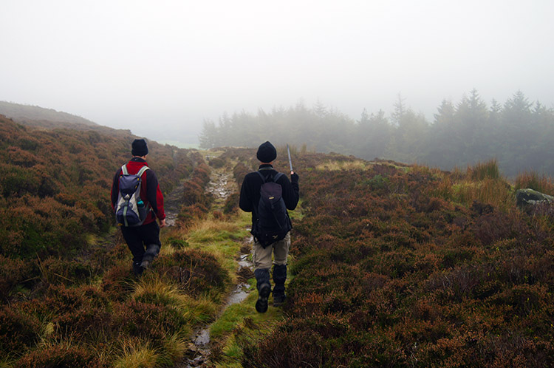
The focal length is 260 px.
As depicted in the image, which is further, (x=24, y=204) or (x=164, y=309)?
(x=24, y=204)

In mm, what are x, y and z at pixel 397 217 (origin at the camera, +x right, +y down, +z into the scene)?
(3594, 1000, 7859)

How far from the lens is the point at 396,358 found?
2.48 m

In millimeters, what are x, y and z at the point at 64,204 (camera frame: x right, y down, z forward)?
(-6640, 635, 8258)

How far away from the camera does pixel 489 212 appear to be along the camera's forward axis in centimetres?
768

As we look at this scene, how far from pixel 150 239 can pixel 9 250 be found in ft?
9.81

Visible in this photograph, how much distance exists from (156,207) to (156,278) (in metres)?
1.20

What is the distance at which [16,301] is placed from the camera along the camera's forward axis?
13.0ft

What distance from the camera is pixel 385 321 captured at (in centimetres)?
330

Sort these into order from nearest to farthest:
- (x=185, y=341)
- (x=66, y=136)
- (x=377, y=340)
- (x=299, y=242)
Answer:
1. (x=377, y=340)
2. (x=185, y=341)
3. (x=299, y=242)
4. (x=66, y=136)

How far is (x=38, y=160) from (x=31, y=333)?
9693 millimetres

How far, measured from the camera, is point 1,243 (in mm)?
5230

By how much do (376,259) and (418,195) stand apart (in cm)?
554

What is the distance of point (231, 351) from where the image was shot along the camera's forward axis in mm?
3270

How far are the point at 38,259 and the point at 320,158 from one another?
16945mm

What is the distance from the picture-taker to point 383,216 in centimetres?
801

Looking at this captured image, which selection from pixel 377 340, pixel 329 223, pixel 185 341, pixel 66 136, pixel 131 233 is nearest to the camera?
pixel 377 340

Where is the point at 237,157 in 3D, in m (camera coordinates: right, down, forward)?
(-4.10, -2.72, 27.38)

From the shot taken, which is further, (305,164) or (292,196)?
(305,164)

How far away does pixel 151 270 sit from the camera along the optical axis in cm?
475

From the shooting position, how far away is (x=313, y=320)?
10.6 feet

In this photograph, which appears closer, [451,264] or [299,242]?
[451,264]

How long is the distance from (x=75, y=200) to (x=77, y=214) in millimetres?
1414
